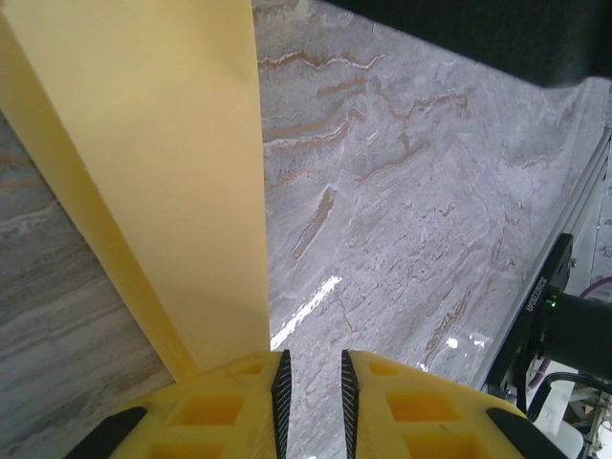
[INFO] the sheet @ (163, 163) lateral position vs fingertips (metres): left 0.031
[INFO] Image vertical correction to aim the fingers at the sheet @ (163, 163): up
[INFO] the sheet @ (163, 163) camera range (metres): 0.074
